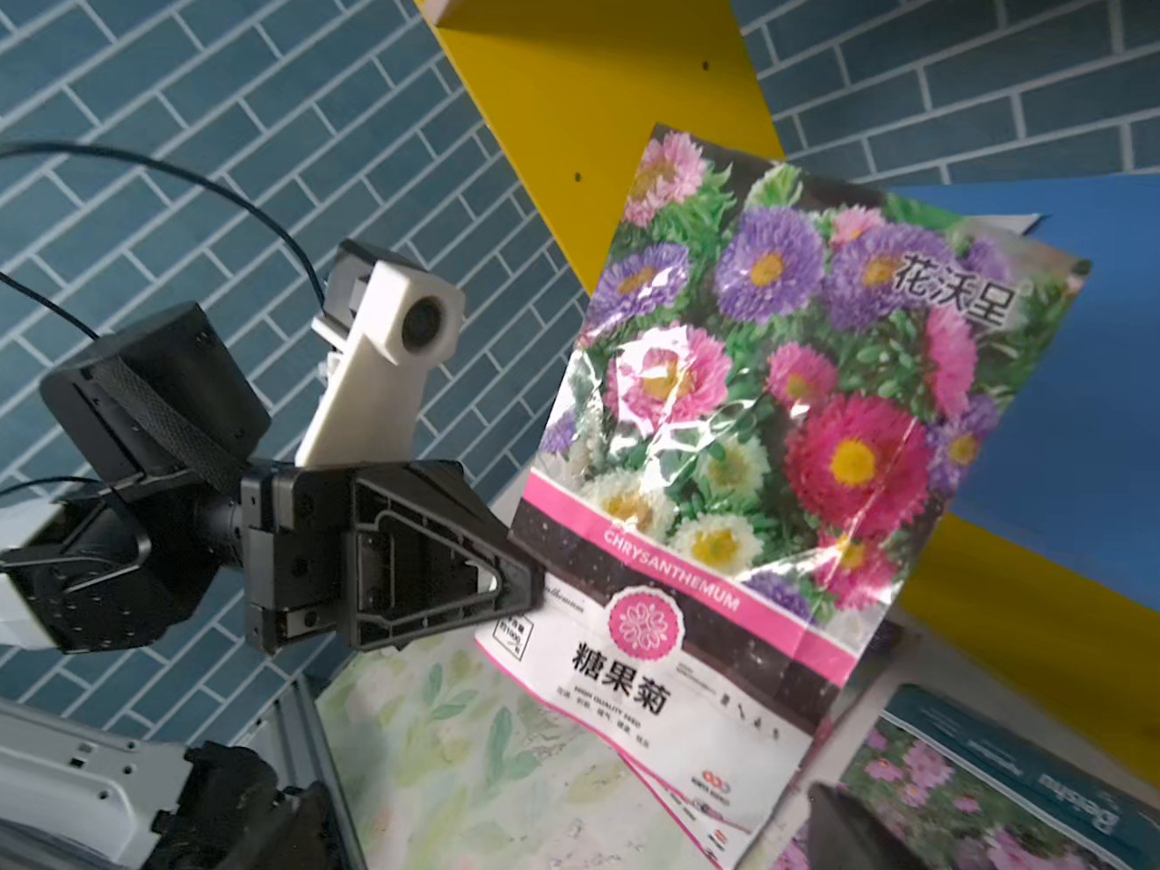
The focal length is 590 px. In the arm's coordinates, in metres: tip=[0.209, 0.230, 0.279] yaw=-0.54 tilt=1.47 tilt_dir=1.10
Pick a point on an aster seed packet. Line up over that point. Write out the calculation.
Aster seed packet: pixel (817, 329)
Going straight down, the gripper lands: below the picture
Offset right in the picture ~ 0.080 m
Offset up in the picture ~ 0.104 m
Picture right, in the arm's axes = (cos(yaw), sin(yaw)) = (cos(-0.54), sin(-0.54)) = (0.858, -0.514)
Picture up, in the arm's axes = (-sin(yaw), cos(yaw)) = (0.514, 0.858)
Move = offset right * picture right + offset up * picture up = 0.080 * (0.858, -0.514) + 0.104 * (0.514, 0.858) = (0.122, 0.048) m
Goal = tip + move = (0.209, 0.230) + (0.122, 0.048) = (0.331, 0.278) m
Distance to move = sqrt(0.122**2 + 0.048**2) = 0.131 m
Lined up already (within 0.02 m)? 0.131 >= 0.02, so no
